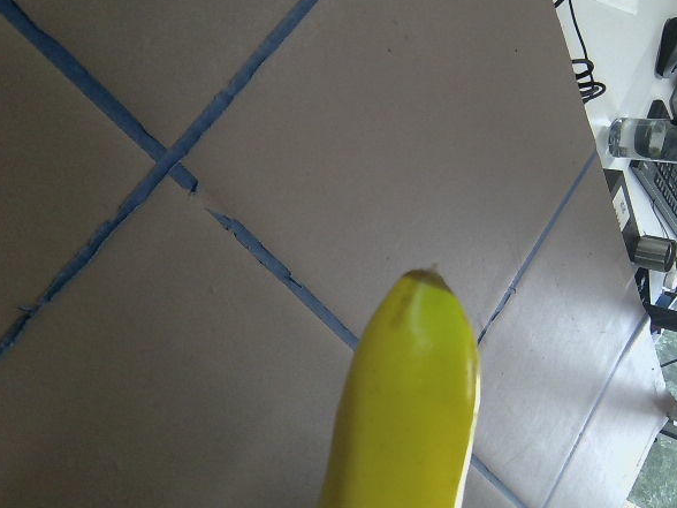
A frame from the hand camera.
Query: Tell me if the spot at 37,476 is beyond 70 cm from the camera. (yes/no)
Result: no
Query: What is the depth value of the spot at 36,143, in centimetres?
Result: 27.1
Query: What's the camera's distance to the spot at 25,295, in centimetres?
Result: 28.3
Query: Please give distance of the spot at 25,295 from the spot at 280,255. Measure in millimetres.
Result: 163
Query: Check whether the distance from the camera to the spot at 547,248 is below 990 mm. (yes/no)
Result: yes
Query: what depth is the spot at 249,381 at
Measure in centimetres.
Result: 39.3
